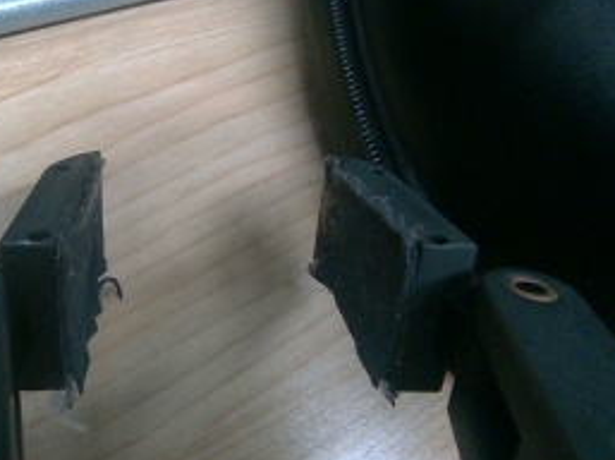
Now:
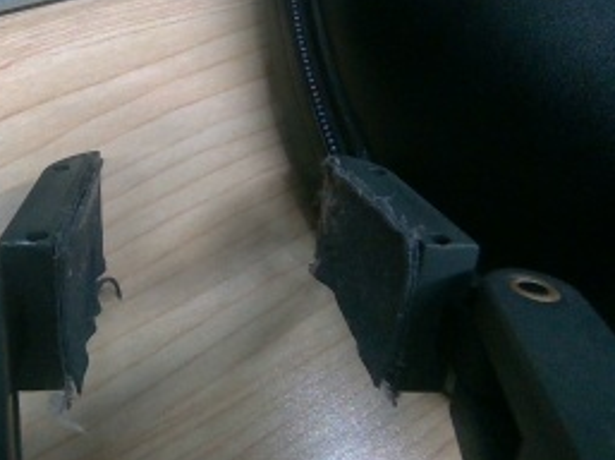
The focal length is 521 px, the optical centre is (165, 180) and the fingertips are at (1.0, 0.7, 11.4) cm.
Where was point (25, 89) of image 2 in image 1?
[72, 101]
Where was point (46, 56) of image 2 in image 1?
[93, 68]
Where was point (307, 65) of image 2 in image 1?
[352, 83]
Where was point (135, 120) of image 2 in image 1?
[181, 133]
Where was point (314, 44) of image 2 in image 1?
[358, 61]
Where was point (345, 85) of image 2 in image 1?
[390, 101]
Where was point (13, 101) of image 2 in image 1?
[61, 113]
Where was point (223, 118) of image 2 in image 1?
[267, 131]
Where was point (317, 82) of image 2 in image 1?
[362, 101]
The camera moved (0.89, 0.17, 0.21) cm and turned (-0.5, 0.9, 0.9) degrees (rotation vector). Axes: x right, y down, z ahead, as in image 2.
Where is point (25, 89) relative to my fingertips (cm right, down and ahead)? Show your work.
Match in image 1: (72, 101)
Lens distortion: small
With the camera's turn undone = (72, 101) rotated by (0.5, -0.9, -0.9) degrees = (62, 98)
Disparity in x = 62 - 25 = 37 px
Pixels from centre = 62 - 165 = -103 px
Depth = (focal length * move right - pixels from centre * move ahead) / disparity = (521 * 0.89 - (-103) * 0.21) / 37 = (463.69 - (-21.63)) / 37 = 485.32 / 37 = 13.1 cm
Right of the camera = (x - centre x) * depth / focal length = (25 - 165) * 13.1 / 521 = -3.5 cm
Down from the camera = (y - centre y) * depth / focal length = (89 - 180) * 13.1 / 521 = -2.3 cm
From the fingertips = (right, down, depth) - fingertips = (-3.5, -2.3, 13.1) - (1.0, 0.7, 11.4) = (-4.5, -3.0, 1.7) cm
Would closing now pinch that exact spot? no
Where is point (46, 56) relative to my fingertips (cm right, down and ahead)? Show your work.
Match in image 1: (93, 68)
Lens distortion: small
With the camera's turn undone = (93, 68) rotated by (0.5, -0.9, -0.9) degrees = (83, 64)
Disparity in x = 83 - 46 = 37 px
Pixels from centre = 83 - 165 = -82 px
Depth = (focal length * move right - pixels from centre * move ahead) / disparity = (521 * 0.89 - (-82) * 0.21) / 37 = (463.69 - (-17.22)) / 37 = 480.91 / 37 = 13.0 cm
Right of the camera = (x - centre x) * depth / focal length = (46 - 165) * 13.0 / 521 = -3.0 cm
Down from the camera = (y - centre y) * depth / focal length = (56 - 180) * 13.0 / 521 = -3.1 cm
From the fingertips = (right, down, depth) - fingertips = (-3.0, -3.1, 13.0) - (1.0, 0.7, 11.4) = (-4.0, -3.8, 1.6) cm
Would closing now pinch that exact spot? no
